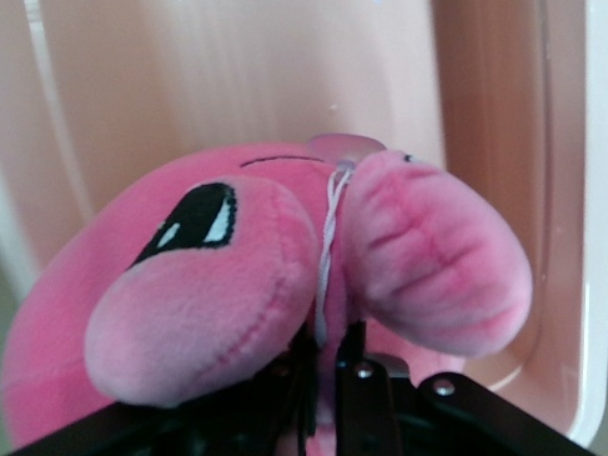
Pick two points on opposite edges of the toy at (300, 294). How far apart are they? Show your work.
Physical size ≈ 15.3 cm
Edge pixels: (36, 284), (529, 303)
Size in pixels = √((529 − 36)² + (303 − 284)²) = 493 px
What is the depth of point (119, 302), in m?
0.095
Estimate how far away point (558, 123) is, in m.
0.213
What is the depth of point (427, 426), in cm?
10.6
